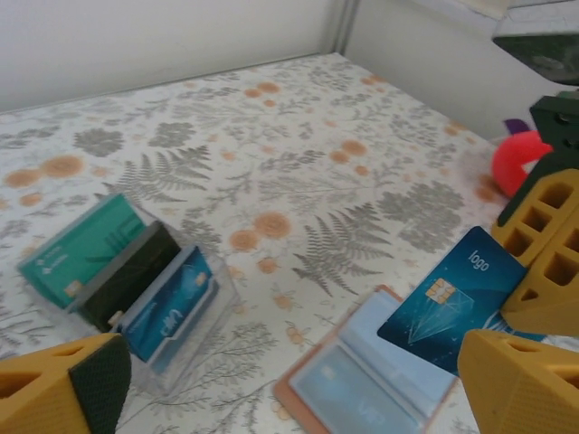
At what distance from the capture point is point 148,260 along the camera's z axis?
27.9cm

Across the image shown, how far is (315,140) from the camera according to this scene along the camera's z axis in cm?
53.9

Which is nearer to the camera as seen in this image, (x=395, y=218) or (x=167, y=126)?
(x=395, y=218)

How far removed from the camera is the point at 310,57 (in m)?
0.76

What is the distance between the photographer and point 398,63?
0.81 metres

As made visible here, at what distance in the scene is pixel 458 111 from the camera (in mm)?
752

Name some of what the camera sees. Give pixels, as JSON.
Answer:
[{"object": "clear stand", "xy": [194, 339]}]

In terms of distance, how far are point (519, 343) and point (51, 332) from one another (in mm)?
318

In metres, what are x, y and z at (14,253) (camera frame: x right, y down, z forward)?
(-0.247, 0.033, 0.322)

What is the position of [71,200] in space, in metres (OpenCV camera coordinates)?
(-0.228, -0.018, 0.376)

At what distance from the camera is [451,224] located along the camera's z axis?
45.8cm

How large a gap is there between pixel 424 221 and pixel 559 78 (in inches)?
13.12

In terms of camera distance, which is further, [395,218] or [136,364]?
[395,218]

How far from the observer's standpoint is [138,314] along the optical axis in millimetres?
247

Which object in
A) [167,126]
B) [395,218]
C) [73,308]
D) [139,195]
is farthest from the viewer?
[167,126]

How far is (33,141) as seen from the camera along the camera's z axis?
42.8 cm

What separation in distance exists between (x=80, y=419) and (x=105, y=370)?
0.036 ft

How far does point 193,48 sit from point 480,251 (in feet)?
2.13
